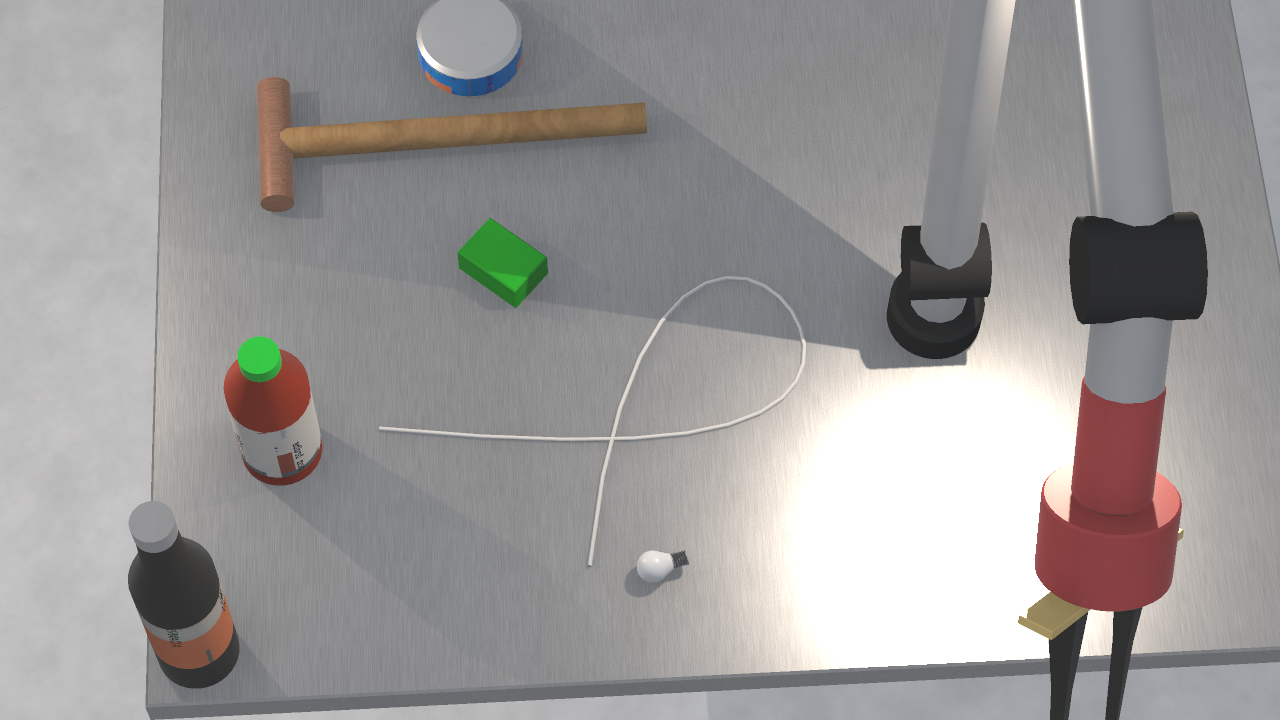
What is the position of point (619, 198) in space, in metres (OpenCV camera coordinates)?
(-0.016, -0.128, 2.200)

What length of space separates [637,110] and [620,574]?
1.283ft

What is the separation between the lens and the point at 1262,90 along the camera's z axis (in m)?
3.053

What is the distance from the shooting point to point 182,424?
2.106m

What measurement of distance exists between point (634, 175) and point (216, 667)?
0.525 m

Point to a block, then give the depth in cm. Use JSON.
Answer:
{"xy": [502, 262], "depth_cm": 214.1}

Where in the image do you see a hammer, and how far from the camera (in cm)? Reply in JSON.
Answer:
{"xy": [413, 134], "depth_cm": 219.9}

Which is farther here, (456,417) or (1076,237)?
(456,417)

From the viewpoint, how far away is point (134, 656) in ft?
8.982

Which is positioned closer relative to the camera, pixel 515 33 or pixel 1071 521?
pixel 1071 521

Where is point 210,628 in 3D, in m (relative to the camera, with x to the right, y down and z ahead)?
(-0.300, 0.187, 1.930)

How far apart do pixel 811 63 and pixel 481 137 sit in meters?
0.280

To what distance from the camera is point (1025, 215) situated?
86.47 inches

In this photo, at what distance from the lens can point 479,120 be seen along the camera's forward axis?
2.203 m

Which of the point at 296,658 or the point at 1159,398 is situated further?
the point at 296,658

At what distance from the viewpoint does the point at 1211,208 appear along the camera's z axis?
220.1 centimetres

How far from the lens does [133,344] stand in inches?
114.05

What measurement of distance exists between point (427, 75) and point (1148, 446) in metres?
0.930

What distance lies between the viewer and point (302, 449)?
2047mm
